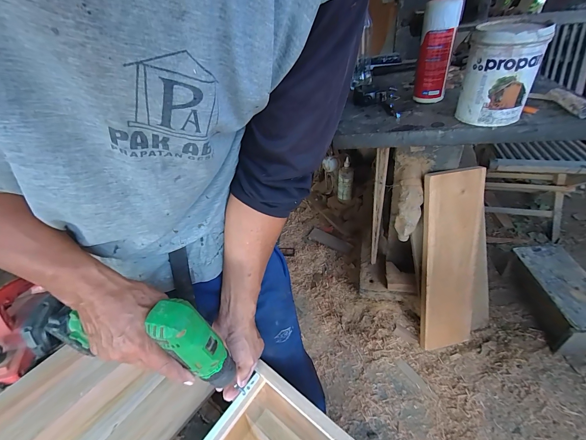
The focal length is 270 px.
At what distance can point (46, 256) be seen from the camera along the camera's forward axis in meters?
0.288

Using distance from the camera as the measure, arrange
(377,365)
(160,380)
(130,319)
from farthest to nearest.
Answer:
(377,365)
(160,380)
(130,319)

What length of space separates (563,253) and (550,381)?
0.470 meters

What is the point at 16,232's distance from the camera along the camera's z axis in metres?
0.280

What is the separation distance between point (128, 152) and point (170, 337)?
196 millimetres

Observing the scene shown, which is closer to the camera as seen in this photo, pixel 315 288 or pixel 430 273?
pixel 430 273

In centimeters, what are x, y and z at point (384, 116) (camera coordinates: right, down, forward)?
(20.9, -23.6, 59.9)

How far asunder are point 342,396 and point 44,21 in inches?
43.91

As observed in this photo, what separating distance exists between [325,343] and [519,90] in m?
0.991

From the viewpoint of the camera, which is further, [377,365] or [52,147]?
[377,365]

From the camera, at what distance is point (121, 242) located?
34.6 centimetres

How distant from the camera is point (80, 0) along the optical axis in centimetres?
14.1

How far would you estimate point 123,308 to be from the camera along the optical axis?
31.1 cm

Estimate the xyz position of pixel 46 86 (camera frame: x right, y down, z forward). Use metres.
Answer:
(-0.156, -0.085, 0.174)

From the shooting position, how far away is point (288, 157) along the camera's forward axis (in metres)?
0.304

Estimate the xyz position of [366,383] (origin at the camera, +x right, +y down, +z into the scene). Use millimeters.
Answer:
(264, 580, 963)

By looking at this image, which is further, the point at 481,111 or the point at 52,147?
the point at 481,111

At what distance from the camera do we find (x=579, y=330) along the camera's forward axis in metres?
0.802

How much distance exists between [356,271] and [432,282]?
427 mm

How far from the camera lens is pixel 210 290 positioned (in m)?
0.437

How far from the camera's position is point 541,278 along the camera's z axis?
966 millimetres

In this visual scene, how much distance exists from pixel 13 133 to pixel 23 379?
0.734m

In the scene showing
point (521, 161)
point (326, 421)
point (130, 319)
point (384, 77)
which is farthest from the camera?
point (521, 161)
